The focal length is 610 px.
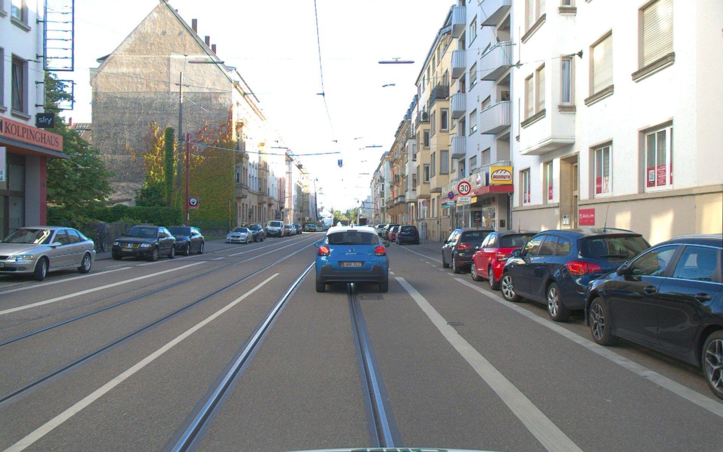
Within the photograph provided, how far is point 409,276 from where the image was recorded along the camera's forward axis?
18514mm

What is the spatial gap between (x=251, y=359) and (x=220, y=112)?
5992 cm

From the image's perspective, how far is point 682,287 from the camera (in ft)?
21.0

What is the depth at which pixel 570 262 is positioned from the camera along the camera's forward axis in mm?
9933

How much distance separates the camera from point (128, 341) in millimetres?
8024

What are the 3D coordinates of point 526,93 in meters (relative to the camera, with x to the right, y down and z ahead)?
(6.32, -4.88, 24.09)

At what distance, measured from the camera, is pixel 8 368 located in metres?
6.45

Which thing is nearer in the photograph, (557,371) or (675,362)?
(557,371)

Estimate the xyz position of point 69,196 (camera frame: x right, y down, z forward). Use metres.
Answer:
(-14.04, -1.15, 28.69)

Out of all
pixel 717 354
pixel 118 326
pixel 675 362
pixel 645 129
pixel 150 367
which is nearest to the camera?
pixel 717 354

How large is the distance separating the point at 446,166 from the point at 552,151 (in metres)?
24.5

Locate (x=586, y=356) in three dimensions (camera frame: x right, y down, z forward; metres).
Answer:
(2.66, 1.56, 7.38)

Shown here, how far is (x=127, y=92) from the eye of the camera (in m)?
64.0

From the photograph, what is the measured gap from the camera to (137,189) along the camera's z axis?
63545 millimetres

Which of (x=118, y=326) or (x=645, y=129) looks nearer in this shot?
(x=118, y=326)

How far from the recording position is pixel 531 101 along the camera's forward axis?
78.2 feet

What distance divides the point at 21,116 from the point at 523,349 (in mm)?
21502

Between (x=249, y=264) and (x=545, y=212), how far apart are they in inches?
462

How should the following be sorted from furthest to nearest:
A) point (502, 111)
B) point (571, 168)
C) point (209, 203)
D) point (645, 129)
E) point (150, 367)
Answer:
point (209, 203)
point (502, 111)
point (571, 168)
point (645, 129)
point (150, 367)

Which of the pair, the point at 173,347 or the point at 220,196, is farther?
the point at 220,196

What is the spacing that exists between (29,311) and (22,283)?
607cm

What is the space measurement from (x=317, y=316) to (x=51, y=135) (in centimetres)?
1799

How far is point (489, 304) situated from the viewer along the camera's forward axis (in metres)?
12.0
